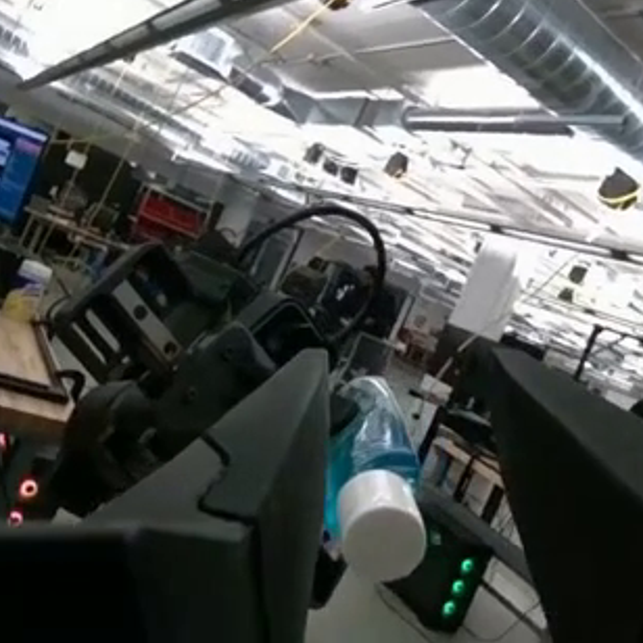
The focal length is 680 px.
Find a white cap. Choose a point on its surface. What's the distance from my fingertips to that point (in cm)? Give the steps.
Where the fingertips would meet: pixel (420, 379), depth ≈ 10.9 cm
White cap: pixel (383, 531), depth ≈ 17.6 cm
Forward = object depth - fingertip depth = 17.6 - 10.9 = 6.7 cm
Right of the fingertips ≈ -0.3 cm
Down from the fingertips ≈ 5.1 cm
Total distance = sqrt(forward^2 + right^2 + down^2) = sqrt(6.7^2 + (-0.3)^2 + 5.1^2) = 8.4 cm
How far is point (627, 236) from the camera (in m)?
5.14
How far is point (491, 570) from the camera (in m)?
3.73
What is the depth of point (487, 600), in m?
3.71
